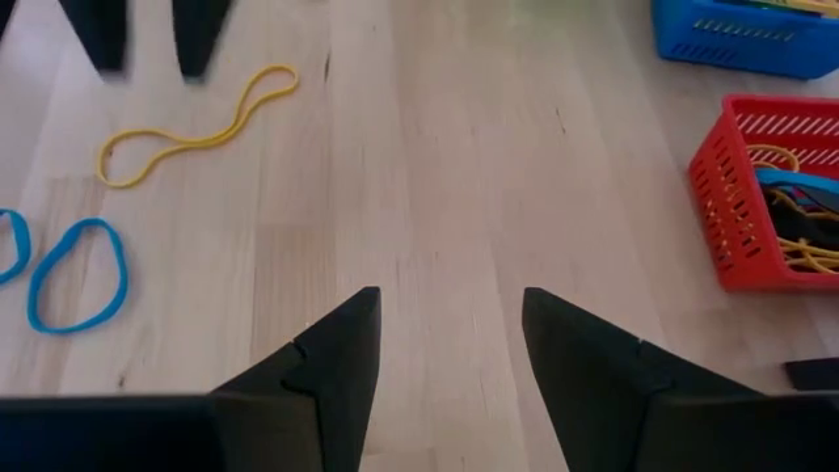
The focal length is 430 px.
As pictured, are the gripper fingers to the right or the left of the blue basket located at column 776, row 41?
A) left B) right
A

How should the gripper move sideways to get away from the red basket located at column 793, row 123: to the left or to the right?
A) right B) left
B

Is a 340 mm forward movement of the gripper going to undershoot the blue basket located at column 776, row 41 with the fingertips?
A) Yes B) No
B

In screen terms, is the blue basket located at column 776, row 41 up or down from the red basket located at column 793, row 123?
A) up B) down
A

